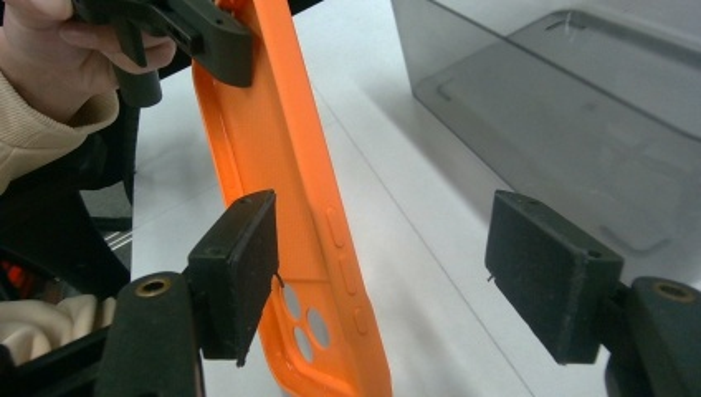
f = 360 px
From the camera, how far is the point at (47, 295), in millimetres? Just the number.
1250
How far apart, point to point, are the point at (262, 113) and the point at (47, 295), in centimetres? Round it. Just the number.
155
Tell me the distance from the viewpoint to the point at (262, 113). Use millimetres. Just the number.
147
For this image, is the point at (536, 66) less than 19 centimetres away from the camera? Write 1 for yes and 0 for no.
1
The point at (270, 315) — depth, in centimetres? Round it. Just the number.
18
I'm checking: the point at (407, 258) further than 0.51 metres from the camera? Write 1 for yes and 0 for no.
0
